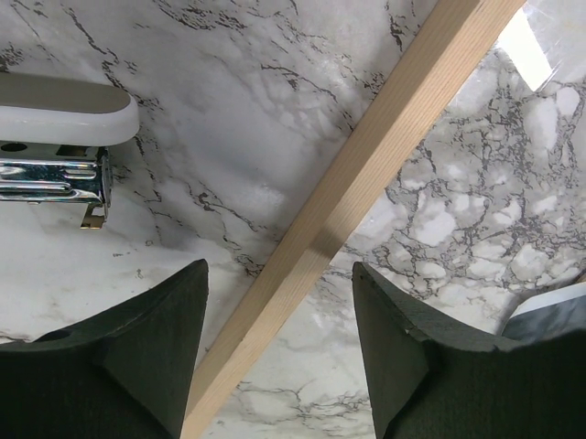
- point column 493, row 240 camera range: 207 mm.
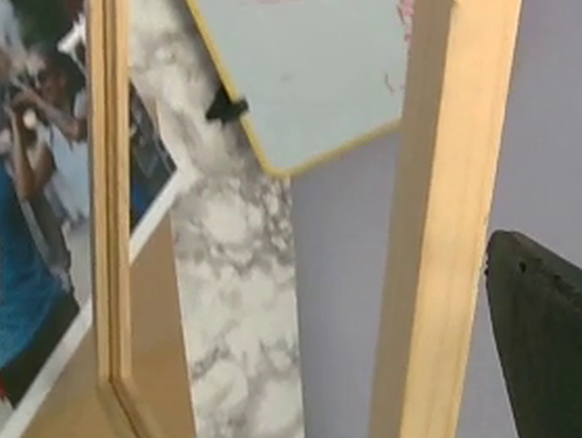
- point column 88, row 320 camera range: 616 mm.
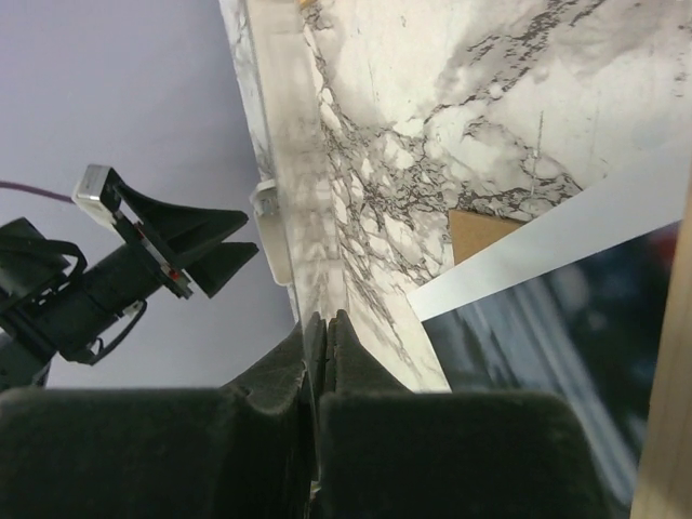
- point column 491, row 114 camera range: 144 mm.
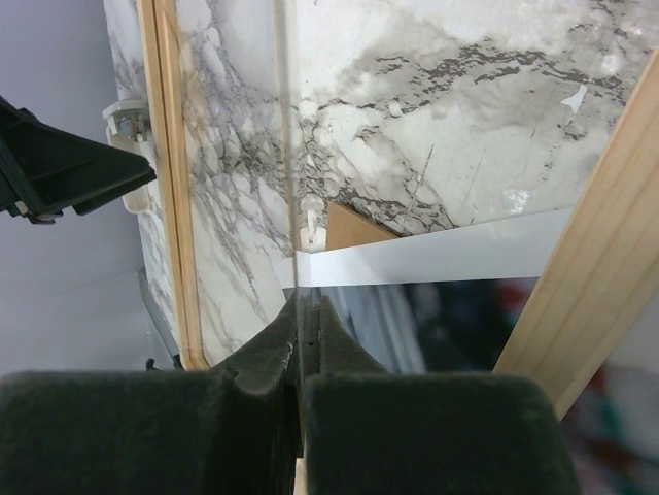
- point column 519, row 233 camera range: 109 mm.
